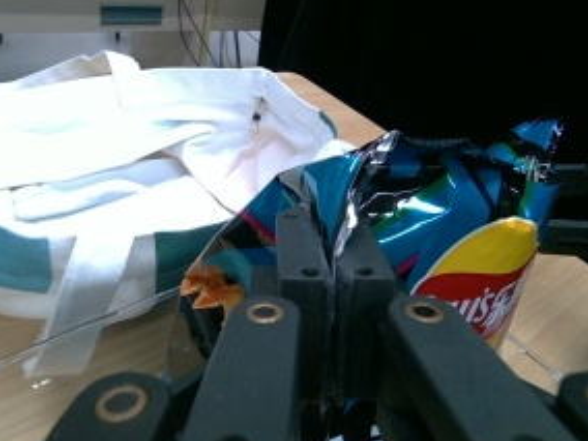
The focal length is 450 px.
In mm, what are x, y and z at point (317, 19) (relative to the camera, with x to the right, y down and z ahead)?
(77, -662, 1476)

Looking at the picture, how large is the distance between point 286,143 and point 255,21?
147.1 centimetres

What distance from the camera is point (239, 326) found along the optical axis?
68mm

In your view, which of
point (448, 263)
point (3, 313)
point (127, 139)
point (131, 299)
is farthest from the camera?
point (127, 139)

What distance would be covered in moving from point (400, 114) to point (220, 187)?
1.206 meters

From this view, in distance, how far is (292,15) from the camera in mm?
1469

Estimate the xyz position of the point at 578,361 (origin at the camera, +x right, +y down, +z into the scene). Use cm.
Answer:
(22.7, 11.3, 37.1)

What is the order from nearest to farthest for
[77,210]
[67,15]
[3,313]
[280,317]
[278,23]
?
1. [280,317]
2. [3,313]
3. [77,210]
4. [67,15]
5. [278,23]

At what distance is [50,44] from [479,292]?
2.306 meters

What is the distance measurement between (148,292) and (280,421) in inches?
7.36

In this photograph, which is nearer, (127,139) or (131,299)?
(131,299)

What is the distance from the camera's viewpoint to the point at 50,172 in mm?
347

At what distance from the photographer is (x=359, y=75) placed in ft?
5.169

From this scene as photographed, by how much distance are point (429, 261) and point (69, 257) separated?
155 mm

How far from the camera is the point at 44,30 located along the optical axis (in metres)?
1.294

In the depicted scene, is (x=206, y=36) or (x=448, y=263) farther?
(x=206, y=36)

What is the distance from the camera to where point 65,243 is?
0.194 meters

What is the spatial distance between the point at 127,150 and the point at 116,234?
0.204 metres

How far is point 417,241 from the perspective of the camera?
0.391ft

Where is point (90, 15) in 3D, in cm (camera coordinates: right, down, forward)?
(-63.0, -63.3, 134.1)

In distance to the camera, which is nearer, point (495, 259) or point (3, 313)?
point (495, 259)

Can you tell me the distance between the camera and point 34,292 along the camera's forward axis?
0.226 metres

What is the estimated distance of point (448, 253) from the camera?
12.4cm
